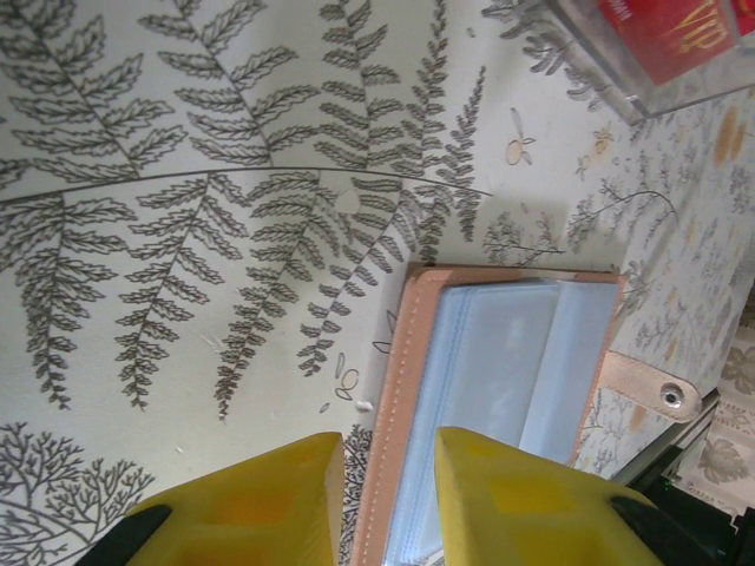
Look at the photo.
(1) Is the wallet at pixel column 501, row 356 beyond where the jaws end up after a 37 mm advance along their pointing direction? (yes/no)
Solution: yes
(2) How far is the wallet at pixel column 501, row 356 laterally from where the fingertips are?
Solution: Approximately 3.8 cm right.
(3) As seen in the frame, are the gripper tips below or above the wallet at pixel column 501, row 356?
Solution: In the frame, the gripper tips are below the wallet at pixel column 501, row 356.
